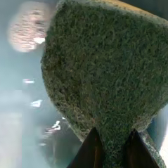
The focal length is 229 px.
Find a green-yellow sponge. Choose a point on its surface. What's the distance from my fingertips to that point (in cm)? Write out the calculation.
Where the fingertips would meet: at (111, 140), depth ≈ 9.5 cm
Green-yellow sponge: at (119, 74), depth ≈ 8.8 cm
Ahead = object depth − fingertip depth = 8.8 − 9.5 = -0.7 cm
Right of the fingertips ≈ 0.3 cm
Down from the fingertips ≈ -2.8 cm
Total distance = √(ahead² + right² + down²) = √((-0.7)² + 0.3² + (-2.8)²) = 2.9 cm
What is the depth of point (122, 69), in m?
0.09
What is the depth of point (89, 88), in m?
0.09
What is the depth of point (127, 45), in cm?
8.6
